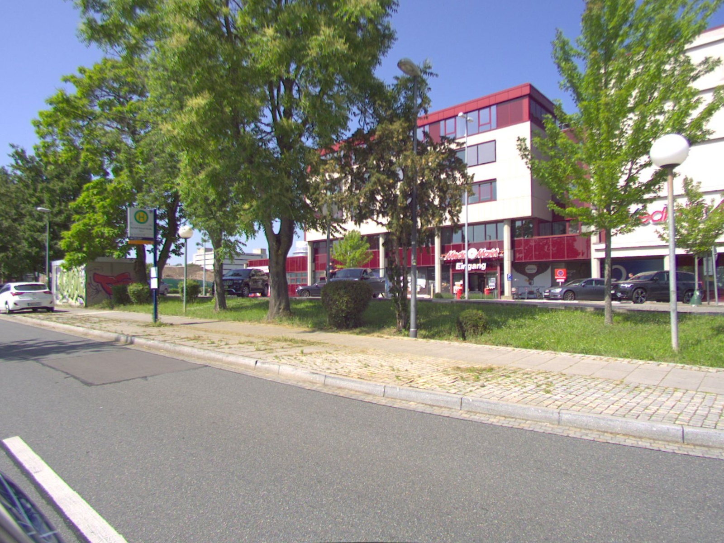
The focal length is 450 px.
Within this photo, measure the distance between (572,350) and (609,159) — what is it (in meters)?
3.96

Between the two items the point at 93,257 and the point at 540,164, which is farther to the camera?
the point at 93,257

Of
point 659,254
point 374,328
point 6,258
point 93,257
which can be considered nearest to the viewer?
point 374,328

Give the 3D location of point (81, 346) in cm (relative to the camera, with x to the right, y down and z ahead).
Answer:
(-644, 168, 1051)

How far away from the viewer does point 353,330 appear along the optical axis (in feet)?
38.3

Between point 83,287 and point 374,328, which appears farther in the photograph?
point 83,287

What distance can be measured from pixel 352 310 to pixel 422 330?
1.85 meters

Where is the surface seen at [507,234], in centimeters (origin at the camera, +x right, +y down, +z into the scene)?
(1329, -325, 4084)

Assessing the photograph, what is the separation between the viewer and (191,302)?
22030mm

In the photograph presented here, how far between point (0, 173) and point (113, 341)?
1342 inches

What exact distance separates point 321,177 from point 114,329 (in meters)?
7.41

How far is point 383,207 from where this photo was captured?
11.1m

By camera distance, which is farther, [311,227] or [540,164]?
[311,227]

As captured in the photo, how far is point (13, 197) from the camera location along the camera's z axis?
131ft

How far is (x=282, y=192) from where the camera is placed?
1191 centimetres

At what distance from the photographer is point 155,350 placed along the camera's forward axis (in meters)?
9.52

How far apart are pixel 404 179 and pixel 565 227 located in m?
39.8

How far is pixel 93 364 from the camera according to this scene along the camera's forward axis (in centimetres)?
821

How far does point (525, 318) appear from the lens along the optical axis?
36.3ft

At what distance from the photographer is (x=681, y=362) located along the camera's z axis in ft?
22.5

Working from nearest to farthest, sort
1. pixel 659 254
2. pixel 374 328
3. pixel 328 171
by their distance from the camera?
pixel 328 171, pixel 374 328, pixel 659 254

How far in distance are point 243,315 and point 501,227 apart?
31739 millimetres

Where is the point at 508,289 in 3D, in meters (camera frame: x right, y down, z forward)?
(13.25, 1.58, 40.60)
